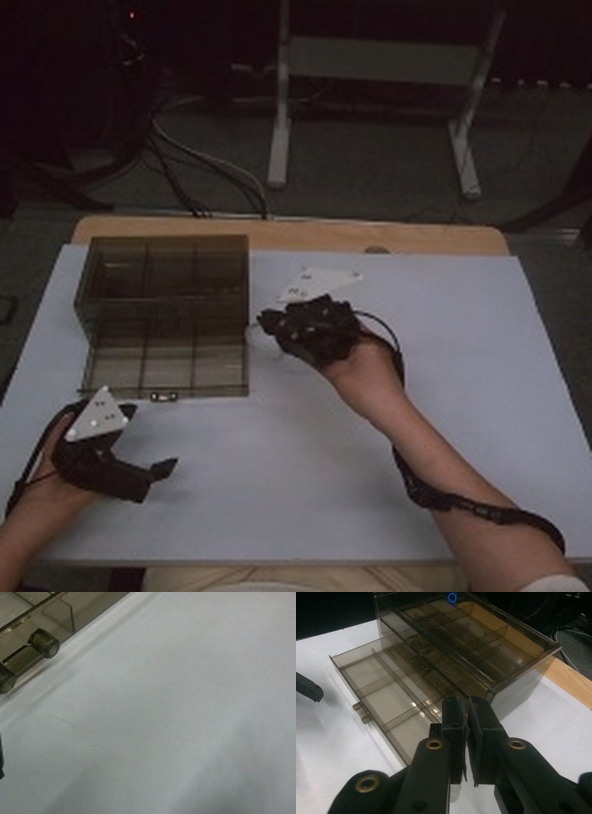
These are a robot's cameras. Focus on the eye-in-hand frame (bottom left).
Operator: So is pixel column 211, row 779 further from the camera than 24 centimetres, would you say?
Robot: no
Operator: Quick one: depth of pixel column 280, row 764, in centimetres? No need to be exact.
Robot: 14 centimetres
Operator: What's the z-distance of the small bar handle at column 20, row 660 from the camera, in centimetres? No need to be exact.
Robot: 13 centimetres
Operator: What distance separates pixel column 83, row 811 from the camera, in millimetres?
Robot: 116 millimetres
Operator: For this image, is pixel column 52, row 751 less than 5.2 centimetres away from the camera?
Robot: no
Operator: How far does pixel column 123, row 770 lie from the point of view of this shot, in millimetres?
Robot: 127 millimetres
